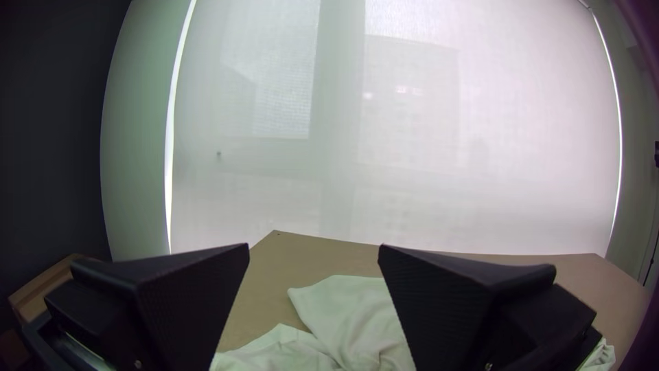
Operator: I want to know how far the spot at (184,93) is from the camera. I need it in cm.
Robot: 63.9 cm
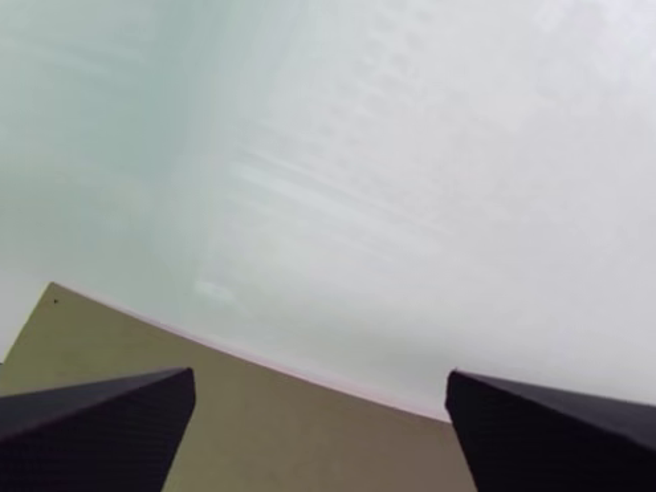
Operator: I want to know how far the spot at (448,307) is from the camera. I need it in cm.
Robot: 55.1 cm
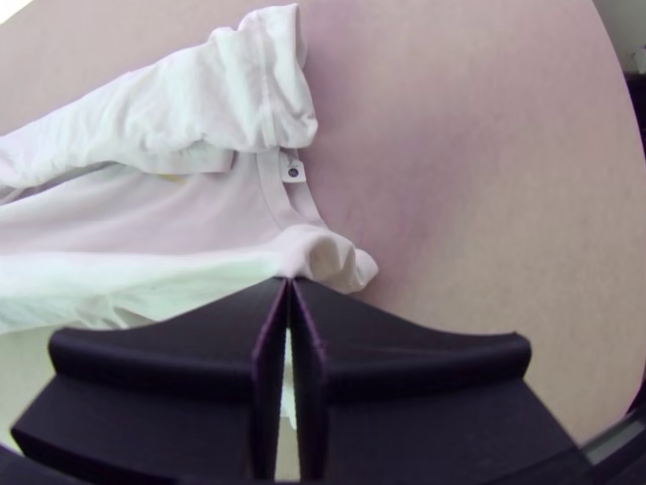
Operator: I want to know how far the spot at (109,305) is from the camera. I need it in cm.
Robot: 19.6 cm
